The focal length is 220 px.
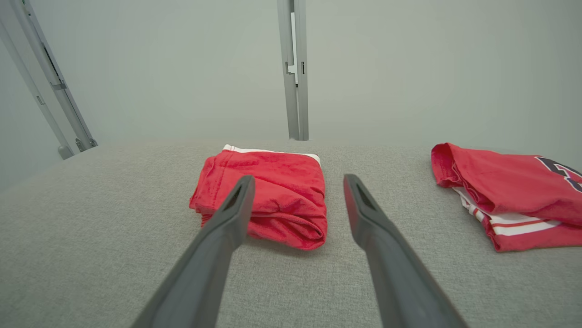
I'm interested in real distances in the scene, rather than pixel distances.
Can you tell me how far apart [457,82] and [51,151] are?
1.569 meters

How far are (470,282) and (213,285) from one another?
0.242 m

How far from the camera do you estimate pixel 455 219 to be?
262 millimetres

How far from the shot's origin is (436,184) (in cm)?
32.1

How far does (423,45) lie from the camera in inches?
23.94

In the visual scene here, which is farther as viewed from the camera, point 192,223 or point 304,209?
point 192,223

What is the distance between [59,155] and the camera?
0.961 metres

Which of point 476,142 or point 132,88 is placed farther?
point 132,88

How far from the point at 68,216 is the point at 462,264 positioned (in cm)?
50.9

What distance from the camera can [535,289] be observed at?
0.188 m

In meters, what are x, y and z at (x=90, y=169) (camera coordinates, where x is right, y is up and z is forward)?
(-0.414, -0.012, 0.445)

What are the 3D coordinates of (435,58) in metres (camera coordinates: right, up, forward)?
(0.401, 0.293, 0.616)

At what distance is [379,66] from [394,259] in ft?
2.318

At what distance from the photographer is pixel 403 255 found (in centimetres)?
6.6

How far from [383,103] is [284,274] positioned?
0.642 meters

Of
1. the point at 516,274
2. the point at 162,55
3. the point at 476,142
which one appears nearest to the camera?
the point at 516,274

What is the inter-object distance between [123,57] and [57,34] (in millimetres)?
330

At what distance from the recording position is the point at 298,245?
221mm

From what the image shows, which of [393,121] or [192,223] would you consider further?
[393,121]

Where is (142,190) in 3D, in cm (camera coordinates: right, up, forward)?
(-23.9, -4.3, 35.5)

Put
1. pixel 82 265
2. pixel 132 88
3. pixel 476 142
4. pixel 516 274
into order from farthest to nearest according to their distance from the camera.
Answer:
pixel 132 88 → pixel 476 142 → pixel 82 265 → pixel 516 274

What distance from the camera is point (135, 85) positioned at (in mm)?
884

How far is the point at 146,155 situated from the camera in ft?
1.564
